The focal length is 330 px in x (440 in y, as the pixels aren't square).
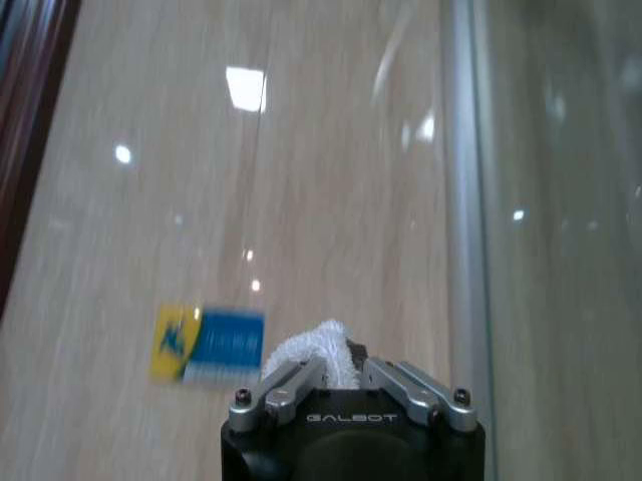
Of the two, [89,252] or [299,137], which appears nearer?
[89,252]

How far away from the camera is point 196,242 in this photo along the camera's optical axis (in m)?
0.37

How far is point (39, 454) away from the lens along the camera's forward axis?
306 millimetres

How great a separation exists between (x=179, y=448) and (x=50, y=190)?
26.3 cm

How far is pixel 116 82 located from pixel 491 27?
0.52 m

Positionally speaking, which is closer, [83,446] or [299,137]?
[83,446]

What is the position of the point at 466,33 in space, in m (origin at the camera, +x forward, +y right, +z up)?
(0.483, 0.211, 0.237)

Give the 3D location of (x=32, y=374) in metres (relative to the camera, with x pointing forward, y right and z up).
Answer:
(0.321, -0.289, -0.096)

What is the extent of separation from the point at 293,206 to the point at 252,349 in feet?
0.43

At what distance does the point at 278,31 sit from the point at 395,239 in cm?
27.8

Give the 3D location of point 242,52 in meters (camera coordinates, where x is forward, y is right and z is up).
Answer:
(0.445, -0.113, 0.198)

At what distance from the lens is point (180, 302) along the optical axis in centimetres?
35.2

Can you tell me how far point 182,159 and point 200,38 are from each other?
5.62 inches

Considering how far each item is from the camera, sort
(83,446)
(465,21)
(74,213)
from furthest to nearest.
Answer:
1. (465,21)
2. (74,213)
3. (83,446)

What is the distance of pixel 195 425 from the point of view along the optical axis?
0.32 m

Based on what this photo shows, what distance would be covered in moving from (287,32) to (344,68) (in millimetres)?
90

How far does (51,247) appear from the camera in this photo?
351 mm

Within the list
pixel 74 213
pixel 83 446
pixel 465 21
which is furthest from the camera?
pixel 465 21

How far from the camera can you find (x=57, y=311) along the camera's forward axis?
335 mm

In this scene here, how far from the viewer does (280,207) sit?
0.39 meters

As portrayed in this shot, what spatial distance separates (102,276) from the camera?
0.35 metres

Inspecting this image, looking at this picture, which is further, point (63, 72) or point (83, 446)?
point (63, 72)

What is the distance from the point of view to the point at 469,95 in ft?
1.50
